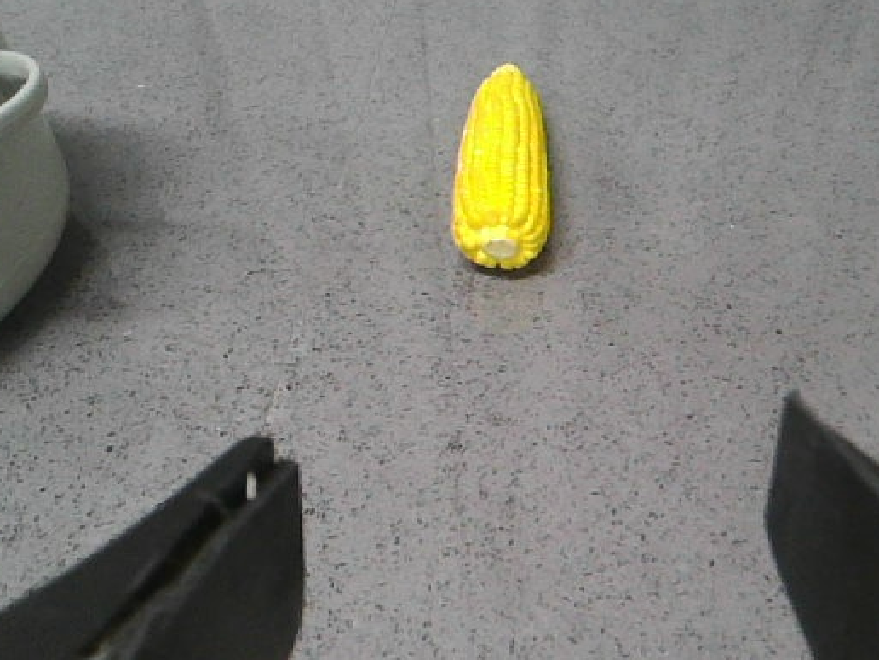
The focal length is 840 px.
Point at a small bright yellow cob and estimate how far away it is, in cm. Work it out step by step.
Pixel: (503, 176)
Edges: (457, 166), (545, 166)
Span in the image = 545 - 457 = 88 px
True span: about 4.8 cm
Distance from the camera = focal length * true span / span in the image = 840 * 4.8 / 88 = 45.8 cm
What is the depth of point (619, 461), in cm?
35.6
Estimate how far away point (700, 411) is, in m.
0.377
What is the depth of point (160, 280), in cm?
43.6
